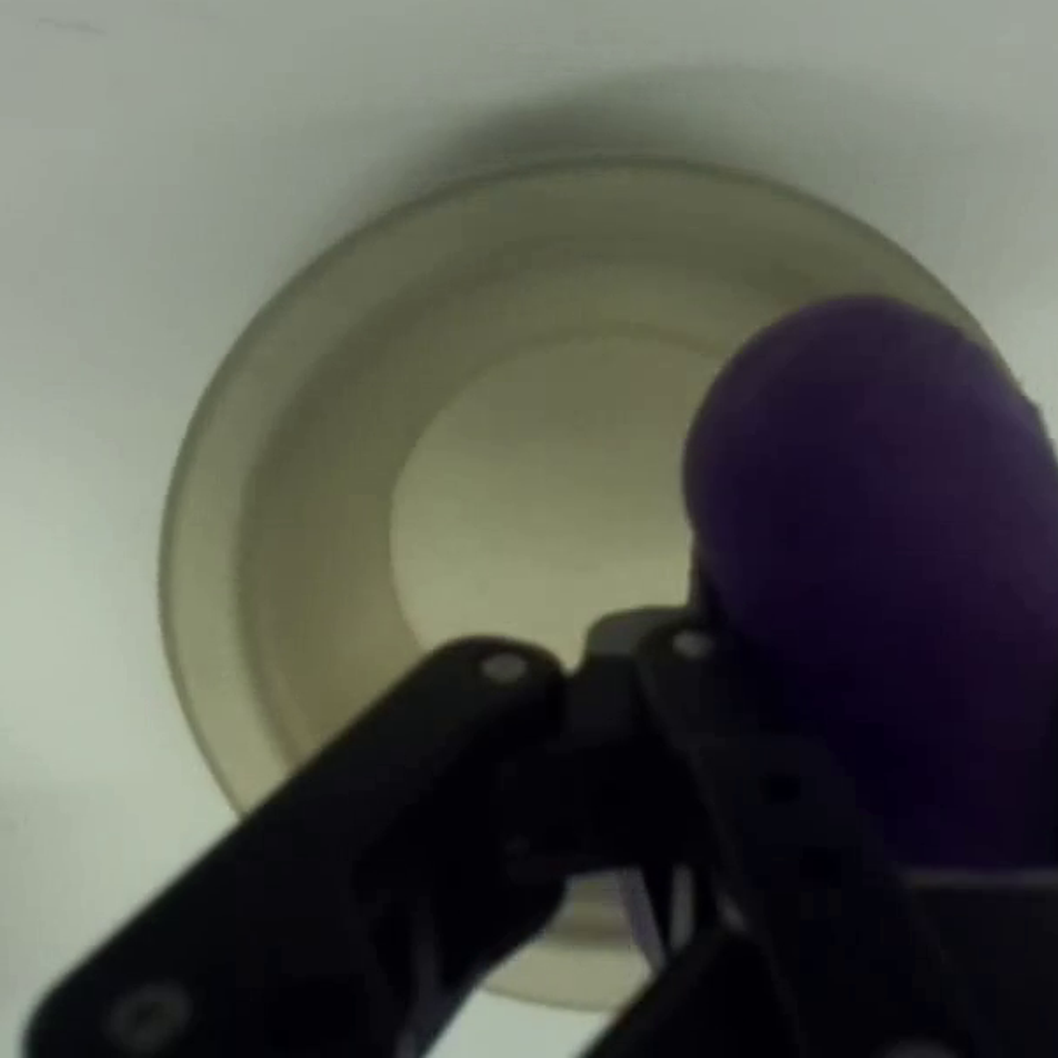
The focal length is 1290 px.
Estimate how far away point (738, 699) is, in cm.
11.8
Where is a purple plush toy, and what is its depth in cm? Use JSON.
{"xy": [875, 483], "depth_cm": 13.4}
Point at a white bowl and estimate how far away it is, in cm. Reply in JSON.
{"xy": [428, 492], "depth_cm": 25.3}
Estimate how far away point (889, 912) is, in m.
0.084
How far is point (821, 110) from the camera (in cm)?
23.6
